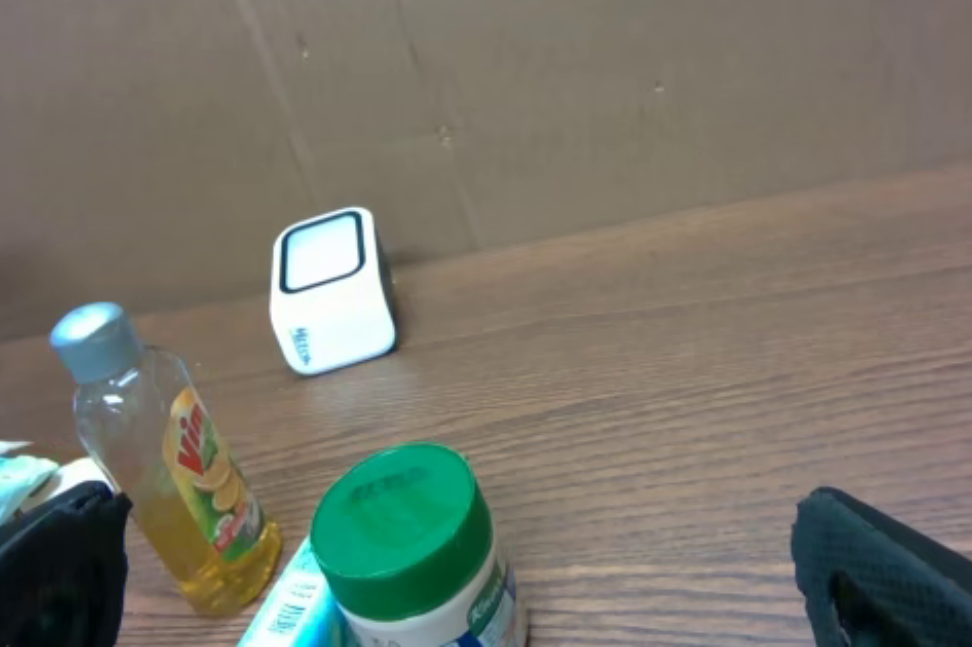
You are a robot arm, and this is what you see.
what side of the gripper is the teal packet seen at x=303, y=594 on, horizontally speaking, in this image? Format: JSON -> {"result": "left"}
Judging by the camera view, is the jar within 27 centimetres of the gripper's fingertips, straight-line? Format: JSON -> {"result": true}
